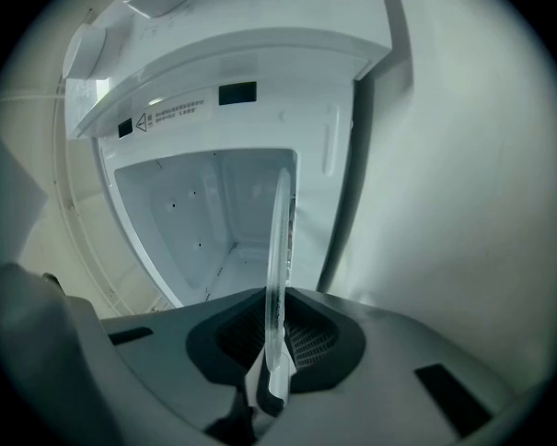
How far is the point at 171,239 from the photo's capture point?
0.612ft

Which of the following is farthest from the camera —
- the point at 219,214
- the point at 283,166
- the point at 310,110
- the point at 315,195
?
the point at 219,214

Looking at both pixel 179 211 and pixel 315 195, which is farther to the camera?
pixel 179 211

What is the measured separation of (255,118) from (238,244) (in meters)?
0.397

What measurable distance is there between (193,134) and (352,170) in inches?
4.48

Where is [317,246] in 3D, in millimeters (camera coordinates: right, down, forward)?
(30, 18, 105)

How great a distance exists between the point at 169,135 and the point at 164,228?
0.153m

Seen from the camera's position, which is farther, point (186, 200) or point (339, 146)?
point (186, 200)

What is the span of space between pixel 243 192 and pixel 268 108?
0.984 ft

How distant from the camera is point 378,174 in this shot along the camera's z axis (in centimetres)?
7.1

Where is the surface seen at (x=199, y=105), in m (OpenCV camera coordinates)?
(-0.046, -0.069, 0.060)

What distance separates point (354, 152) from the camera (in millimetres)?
90

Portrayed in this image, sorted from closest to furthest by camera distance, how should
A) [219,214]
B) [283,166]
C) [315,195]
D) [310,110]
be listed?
[310,110] < [315,195] < [283,166] < [219,214]

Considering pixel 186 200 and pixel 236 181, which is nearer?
pixel 186 200

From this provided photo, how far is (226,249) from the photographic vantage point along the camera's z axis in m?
0.384

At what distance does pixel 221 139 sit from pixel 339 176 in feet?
0.243

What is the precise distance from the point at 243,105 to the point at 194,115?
0.031 metres

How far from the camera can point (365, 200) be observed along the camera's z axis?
87 millimetres

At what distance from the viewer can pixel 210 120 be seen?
0.213ft

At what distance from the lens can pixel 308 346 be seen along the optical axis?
0.241ft

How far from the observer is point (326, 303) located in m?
0.077

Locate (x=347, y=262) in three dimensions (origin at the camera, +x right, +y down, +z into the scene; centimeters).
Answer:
(6.0, 3.4, 11.2)

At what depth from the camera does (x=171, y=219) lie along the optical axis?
0.630ft
